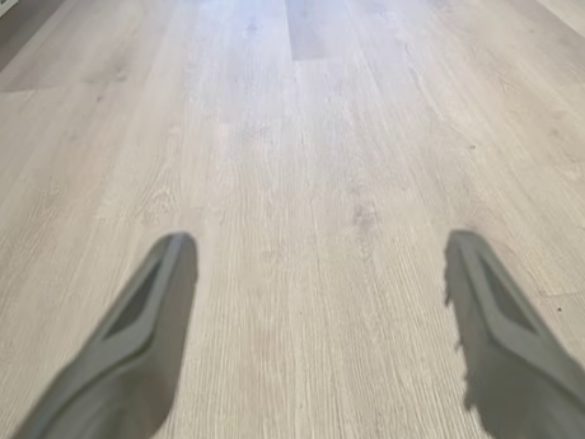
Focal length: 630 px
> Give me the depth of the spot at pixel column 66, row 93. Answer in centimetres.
156.3 cm
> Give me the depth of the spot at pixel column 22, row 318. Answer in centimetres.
92.0 cm
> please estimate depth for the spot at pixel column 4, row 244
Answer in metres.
1.072 m
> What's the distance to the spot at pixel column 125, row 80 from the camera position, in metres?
1.592 m
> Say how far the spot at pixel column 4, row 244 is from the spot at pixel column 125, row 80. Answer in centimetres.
65.5 cm
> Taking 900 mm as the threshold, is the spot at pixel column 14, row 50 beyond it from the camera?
yes
